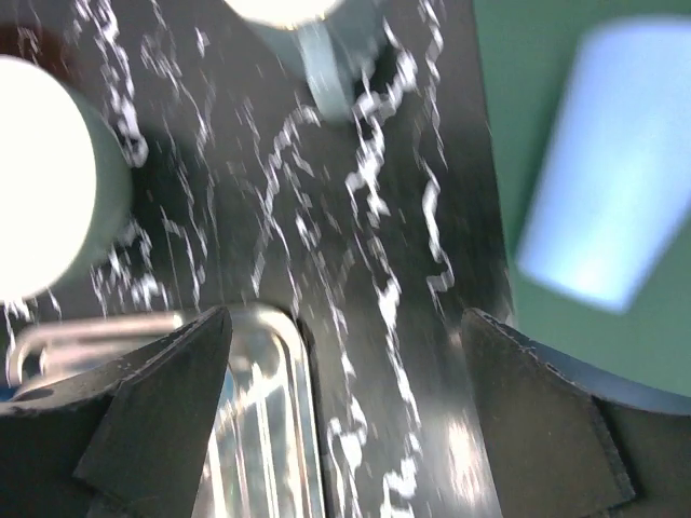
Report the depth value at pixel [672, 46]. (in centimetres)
18.5 cm.
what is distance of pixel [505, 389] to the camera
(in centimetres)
10.7 cm.
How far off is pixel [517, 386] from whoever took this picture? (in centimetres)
10.0 cm.
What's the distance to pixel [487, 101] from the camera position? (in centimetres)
27.9 cm.
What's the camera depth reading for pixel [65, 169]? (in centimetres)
26.2 cm.
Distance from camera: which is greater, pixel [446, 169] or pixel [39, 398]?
Pixel [446, 169].
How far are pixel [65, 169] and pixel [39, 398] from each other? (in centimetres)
23.9 cm.
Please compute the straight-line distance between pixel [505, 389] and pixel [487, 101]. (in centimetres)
22.7 cm.
